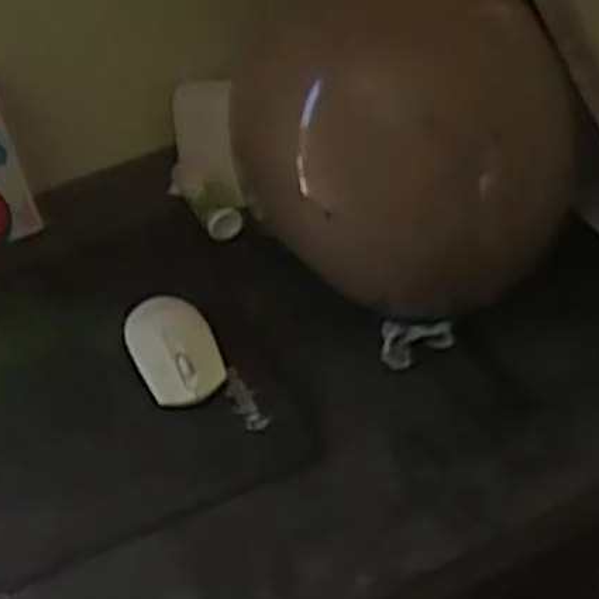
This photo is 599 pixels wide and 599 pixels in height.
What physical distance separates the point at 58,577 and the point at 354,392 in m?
0.238

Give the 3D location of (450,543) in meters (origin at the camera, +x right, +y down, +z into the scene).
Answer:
(0.094, 0.152, 0.679)

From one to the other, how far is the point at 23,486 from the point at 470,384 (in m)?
0.318

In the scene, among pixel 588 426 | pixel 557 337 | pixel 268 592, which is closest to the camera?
pixel 268 592

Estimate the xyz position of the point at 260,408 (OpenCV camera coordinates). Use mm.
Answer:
(-28, 78, 781)

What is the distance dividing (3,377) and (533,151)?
418mm

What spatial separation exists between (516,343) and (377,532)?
7.86 inches

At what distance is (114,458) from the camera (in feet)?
2.461

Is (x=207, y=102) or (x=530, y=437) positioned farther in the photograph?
(x=207, y=102)

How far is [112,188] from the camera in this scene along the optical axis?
3.204ft

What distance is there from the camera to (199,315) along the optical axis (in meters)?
0.812

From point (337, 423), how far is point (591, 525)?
0.594ft

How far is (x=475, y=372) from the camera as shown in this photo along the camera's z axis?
79.0 centimetres

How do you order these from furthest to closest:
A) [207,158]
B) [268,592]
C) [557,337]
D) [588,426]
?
[207,158], [557,337], [588,426], [268,592]

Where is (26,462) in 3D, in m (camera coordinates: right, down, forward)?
(-0.187, 0.112, 0.751)

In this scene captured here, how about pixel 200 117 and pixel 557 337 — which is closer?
pixel 557 337

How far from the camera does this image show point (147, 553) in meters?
0.691

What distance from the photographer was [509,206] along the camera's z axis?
79.6 centimetres

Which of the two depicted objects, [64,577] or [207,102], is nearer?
[64,577]

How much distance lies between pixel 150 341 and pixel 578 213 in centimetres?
33.7

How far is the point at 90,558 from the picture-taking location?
69.2 centimetres

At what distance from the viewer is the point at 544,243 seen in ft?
2.694

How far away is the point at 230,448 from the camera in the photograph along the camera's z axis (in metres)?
0.759
